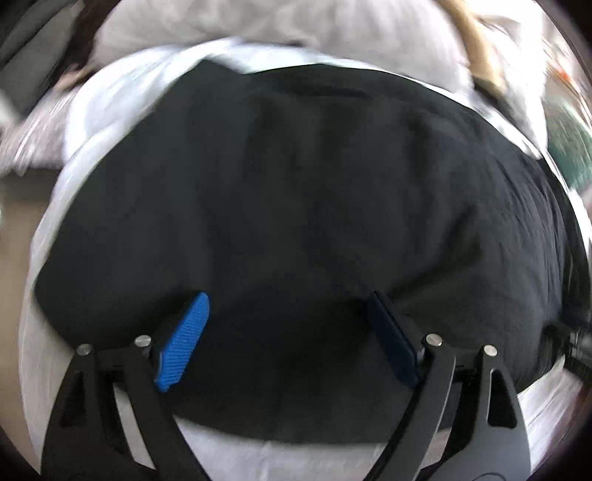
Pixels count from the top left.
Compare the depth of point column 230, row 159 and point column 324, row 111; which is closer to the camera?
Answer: Point column 230, row 159.
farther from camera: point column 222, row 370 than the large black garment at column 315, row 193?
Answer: No.
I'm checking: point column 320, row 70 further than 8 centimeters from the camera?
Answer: Yes.
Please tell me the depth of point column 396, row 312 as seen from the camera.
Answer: 8.9 centimeters.
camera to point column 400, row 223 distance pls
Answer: 13.1 centimeters.
